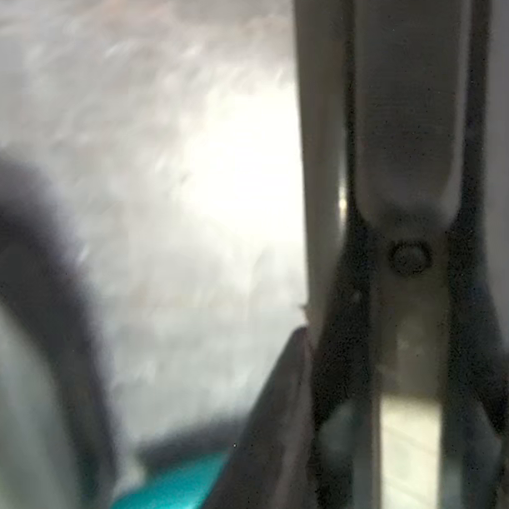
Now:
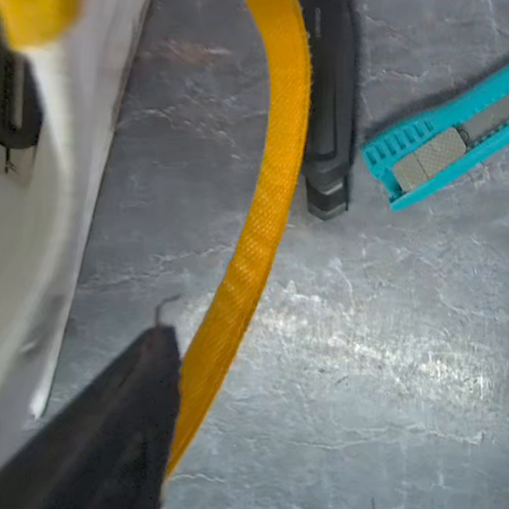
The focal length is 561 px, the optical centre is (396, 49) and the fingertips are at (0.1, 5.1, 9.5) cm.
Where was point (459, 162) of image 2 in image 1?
out of view
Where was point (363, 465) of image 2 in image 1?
out of view
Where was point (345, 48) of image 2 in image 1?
[18, 383]
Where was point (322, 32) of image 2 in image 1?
out of view
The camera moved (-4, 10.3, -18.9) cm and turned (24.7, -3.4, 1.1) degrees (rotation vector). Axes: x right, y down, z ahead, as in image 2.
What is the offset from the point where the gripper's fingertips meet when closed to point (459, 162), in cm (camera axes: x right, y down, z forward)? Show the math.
In image 1: out of view, so can't triangulate
Estimated depth ~ 25.9 cm
Right of the camera ~ 2.9 cm
Down from the camera ~ 4.9 cm
From the fingertips = (right, down, depth) - fingertips = (2.9, 4.9, 25.9) - (0.1, 5.1, 9.5) = (2.8, -0.2, 16.4) cm
If I closed now, would that point be between the fingertips? no
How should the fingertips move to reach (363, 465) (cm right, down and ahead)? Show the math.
In image 1: out of view, so can't triangulate
Estimated depth ~ 27.2 cm
Right of the camera ~ -1.6 cm
Down from the camera ~ 18.9 cm
From the fingertips = (right, down, depth) - fingertips = (-1.6, 18.9, 27.2) - (0.1, 5.1, 9.5) = (-1.7, 13.8, 17.7) cm
If I closed now, would that point be between the fingertips? no
